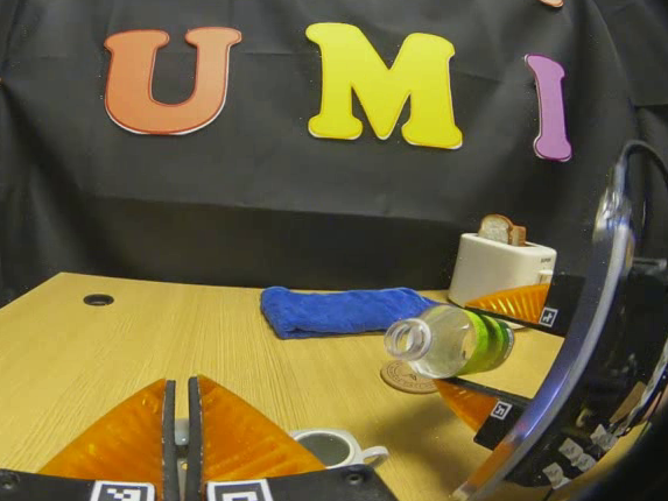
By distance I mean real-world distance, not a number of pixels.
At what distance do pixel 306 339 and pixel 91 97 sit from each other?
2.355ft

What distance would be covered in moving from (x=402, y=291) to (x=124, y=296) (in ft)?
1.738

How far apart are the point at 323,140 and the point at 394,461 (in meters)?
0.641

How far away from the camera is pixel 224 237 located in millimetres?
720

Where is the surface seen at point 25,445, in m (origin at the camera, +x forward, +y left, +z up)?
(0.183, 0.218, -0.192)

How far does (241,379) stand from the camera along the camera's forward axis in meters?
0.401

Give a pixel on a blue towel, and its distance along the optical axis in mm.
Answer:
(342,310), 618 mm

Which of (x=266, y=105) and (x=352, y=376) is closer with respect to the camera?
(x=352, y=376)

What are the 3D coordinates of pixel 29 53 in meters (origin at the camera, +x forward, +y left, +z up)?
(0.537, 0.660, 0.549)

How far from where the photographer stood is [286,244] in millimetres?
744

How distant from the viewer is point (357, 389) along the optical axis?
415 millimetres

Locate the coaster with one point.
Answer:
[409,376]

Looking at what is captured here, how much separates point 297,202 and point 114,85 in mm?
501

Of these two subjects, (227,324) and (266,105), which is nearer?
(227,324)

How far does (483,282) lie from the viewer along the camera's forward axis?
2.209ft

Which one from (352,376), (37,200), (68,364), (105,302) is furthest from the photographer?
(37,200)

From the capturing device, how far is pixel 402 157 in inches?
29.57

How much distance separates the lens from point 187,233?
70.6cm

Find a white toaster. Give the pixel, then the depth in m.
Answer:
[499, 267], 0.634 m

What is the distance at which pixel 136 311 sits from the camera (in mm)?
535
